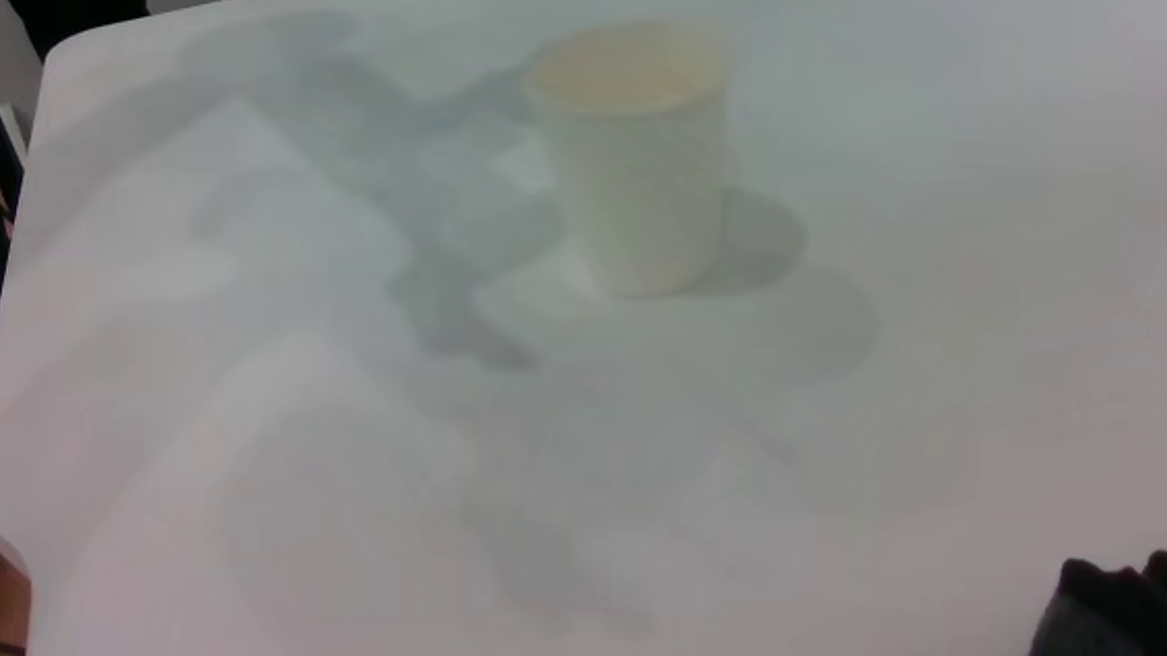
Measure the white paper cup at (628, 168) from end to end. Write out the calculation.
Real size ≈ 10.0 cm
Endpoints: (628, 25), (628, 296)
Apparent size = 296 - 25 = 271 px
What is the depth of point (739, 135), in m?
0.54
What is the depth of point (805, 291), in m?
0.44
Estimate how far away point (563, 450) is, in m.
0.39
